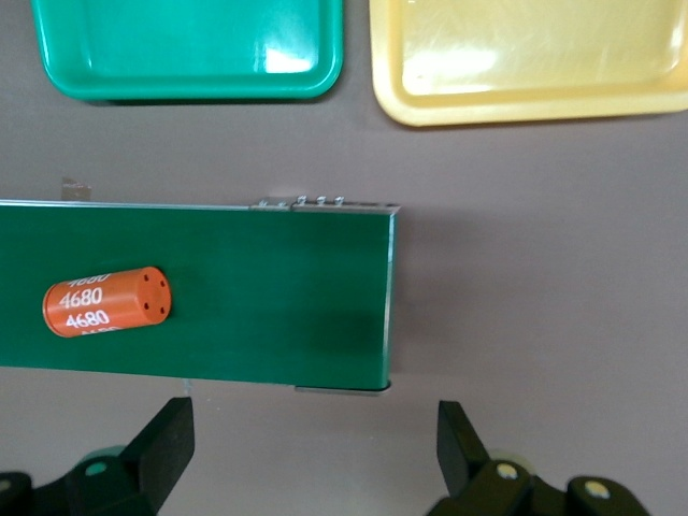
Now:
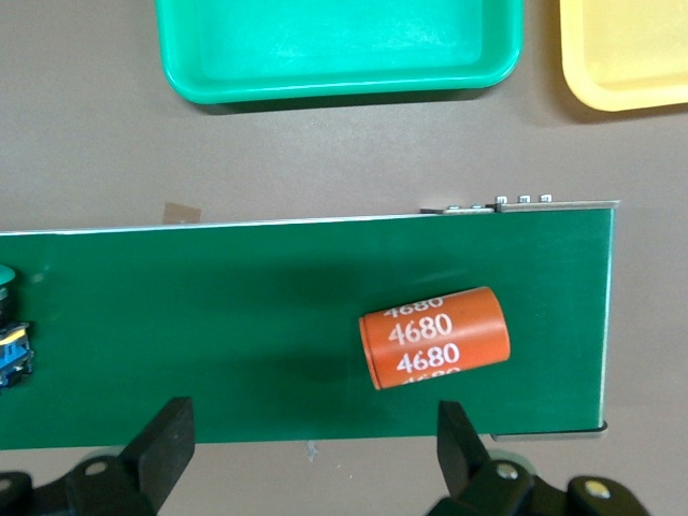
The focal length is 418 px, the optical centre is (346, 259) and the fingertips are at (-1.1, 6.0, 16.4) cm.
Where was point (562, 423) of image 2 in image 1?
[350, 382]
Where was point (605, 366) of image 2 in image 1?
[388, 338]
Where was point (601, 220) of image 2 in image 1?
[381, 223]
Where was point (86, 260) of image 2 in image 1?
out of view
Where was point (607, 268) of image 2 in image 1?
[388, 260]
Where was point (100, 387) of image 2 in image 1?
out of view
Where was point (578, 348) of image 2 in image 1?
[366, 324]
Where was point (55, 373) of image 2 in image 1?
out of view
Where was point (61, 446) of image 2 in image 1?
out of view
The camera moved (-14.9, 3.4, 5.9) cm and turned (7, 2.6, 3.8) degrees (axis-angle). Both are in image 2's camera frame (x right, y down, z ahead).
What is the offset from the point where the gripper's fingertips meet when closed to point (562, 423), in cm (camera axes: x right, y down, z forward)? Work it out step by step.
Match in image 1: (350, 382)
Lens distortion: small
Corrected for the turn = (350, 382) rotated by (-7, -2.6, -3.8) degrees = (341, 440)
Shift in x = 341 - 562 = -221 px
Pixels from centre = 341 - 346 = -5 px
Depth = (focal length * move right - pixels from centre * move ahead) / shift = (418 * (-14.9) - (-5) * 5.9) / (-221) = (-6228.2 - (-29.5)) / (-221) = -6198.7 / (-221) = 28.0 cm
Right of the camera ~ 14.6 cm
Down from the camera ~ 11.1 cm
Offset = (right, down, depth) - fingertips = (14.6, 11.1, 28.0) - (-1.1, 6.0, 16.4) = (15.7, 5.1, 11.6) cm
Between the fingers? no
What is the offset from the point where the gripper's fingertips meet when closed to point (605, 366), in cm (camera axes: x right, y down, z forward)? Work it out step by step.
Match in image 1: (388, 338)
Lens distortion: small
Corrected for the turn = (388, 338) rotated by (-7, -2.6, -3.8) degrees = (377, 390)
Shift in x = 377 - 605 = -228 px
Pixels from centre = 377 - 346 = 31 px
Depth = (focal length * move right - pixels from centre * move ahead) / shift = (418 * (-14.9) - 31 * 5.9) / (-228) = (-6228.2 - 182.9) / (-228) = -6411.1 / (-228) = 28.1 cm
Right of the camera ~ 17.7 cm
Down from the camera ~ 7.3 cm
Offset = (right, down, depth) - fingertips = (17.7, 7.3, 28.1) - (-1.1, 6.0, 16.4) = (18.8, 1.3, 11.7) cm
Between the fingers? no
